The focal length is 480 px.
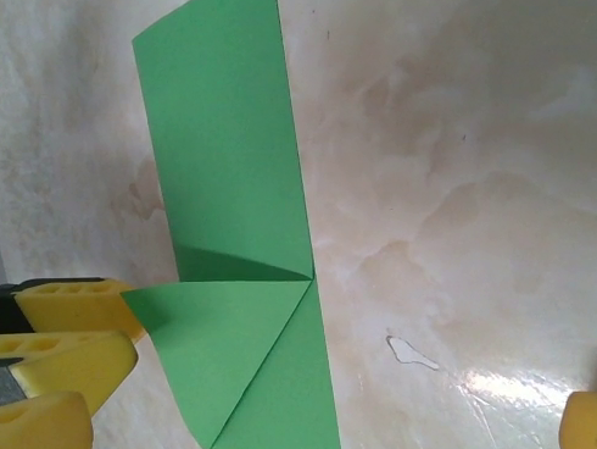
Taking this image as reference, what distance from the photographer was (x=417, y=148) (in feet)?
0.370

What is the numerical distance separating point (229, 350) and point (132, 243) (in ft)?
0.355

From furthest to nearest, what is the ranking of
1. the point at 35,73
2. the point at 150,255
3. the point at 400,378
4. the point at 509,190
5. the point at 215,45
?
the point at 35,73 > the point at 150,255 > the point at 215,45 > the point at 400,378 > the point at 509,190

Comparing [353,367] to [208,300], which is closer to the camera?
[353,367]

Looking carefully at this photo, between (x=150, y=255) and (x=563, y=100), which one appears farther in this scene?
(x=150, y=255)

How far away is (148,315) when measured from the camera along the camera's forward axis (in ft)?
0.710

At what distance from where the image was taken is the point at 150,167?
23.1 centimetres

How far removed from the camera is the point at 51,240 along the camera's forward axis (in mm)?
415

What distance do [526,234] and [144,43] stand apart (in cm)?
18.1

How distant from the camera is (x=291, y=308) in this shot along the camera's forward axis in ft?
0.536

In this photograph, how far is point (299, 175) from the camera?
0.486ft

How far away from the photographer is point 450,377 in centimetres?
11.8

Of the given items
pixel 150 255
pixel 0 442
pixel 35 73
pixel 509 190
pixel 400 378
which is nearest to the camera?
pixel 0 442

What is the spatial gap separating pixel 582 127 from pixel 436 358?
0.065 metres

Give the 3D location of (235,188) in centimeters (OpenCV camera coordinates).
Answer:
(-2.3, -1.3, 17.7)

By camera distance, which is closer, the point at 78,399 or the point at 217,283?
the point at 78,399

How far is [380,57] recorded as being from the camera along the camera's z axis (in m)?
0.116

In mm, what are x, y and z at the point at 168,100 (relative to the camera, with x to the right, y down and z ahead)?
(-54, -52, 204)

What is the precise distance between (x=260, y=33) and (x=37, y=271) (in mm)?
429

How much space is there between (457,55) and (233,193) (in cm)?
10.0

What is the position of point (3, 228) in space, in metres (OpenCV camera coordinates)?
(-0.353, 0.005, 0.589)

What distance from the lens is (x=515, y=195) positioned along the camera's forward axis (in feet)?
0.316

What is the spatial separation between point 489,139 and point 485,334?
0.145ft
